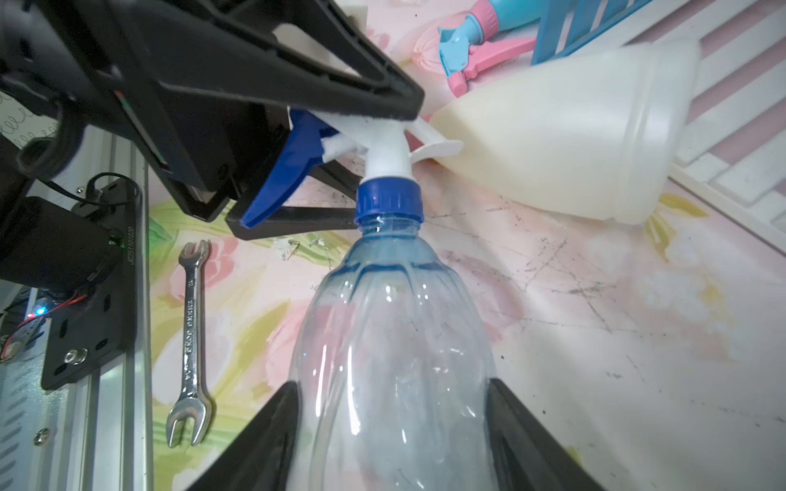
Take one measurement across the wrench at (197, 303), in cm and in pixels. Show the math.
Physical span ≈ 13.0 cm
Endpoints: (189, 417), (202, 240)
Apparent span = √((202 - 189)² + (417 - 240)²) = 177 px
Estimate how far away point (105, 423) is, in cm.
19.8
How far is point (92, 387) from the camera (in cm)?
21.3
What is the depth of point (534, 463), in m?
0.064
